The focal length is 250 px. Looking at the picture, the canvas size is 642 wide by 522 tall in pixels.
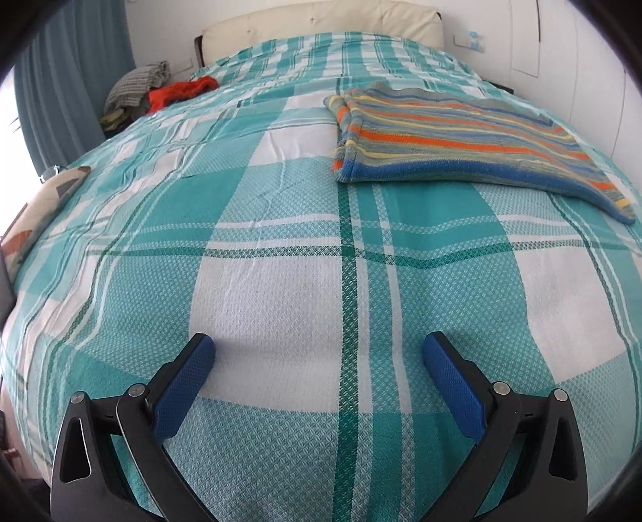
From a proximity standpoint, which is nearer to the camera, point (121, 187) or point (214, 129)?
point (121, 187)

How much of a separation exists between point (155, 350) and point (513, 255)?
179 millimetres

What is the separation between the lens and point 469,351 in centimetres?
8.3

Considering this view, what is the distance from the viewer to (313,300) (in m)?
0.100

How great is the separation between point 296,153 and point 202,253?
0.381ft

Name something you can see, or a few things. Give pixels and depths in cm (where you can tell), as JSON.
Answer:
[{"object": "headboard", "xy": [321, 17]}, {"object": "patterned cushion", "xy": [43, 200]}, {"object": "bed", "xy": [280, 313], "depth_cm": 9.6}]

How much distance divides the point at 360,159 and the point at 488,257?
0.312 ft

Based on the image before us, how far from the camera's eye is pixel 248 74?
994 mm

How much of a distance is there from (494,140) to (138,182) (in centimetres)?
36.5

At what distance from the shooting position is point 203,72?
1.165 meters

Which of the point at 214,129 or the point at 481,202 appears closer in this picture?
the point at 481,202

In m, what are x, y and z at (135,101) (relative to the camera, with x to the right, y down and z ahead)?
(-1.454, -1.310, 1.231)

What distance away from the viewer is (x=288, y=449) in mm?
67

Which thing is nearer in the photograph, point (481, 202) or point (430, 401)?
point (430, 401)

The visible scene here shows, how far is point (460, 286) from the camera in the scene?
9.8 centimetres

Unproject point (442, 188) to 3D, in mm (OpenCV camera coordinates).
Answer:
(81, -49, 140)

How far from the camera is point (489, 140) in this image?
0.164m

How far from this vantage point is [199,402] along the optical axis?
0.079 m
